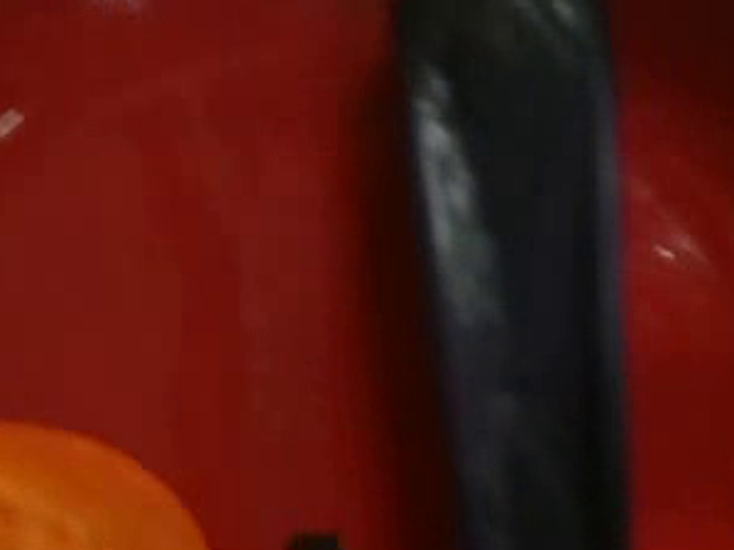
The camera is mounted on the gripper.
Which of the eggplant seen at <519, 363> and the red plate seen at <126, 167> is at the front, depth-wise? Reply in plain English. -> Closer: the eggplant
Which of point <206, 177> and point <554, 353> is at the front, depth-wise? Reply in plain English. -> Closer: point <554, 353>
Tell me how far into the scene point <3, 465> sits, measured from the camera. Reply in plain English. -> Approximately 0.254 metres.
